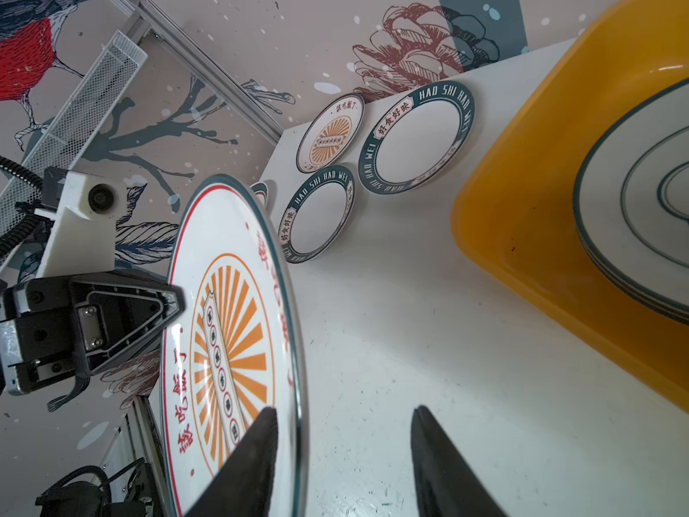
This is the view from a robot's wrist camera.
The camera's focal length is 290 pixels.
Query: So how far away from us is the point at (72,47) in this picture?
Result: 55.1cm.
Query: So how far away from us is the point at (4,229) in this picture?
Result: 50.2cm.
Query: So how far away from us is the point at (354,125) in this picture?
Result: 54.7cm.
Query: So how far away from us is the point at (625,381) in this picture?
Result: 19.4cm.
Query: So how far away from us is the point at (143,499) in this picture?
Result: 48.3cm.
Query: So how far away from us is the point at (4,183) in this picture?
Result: 52.3cm.
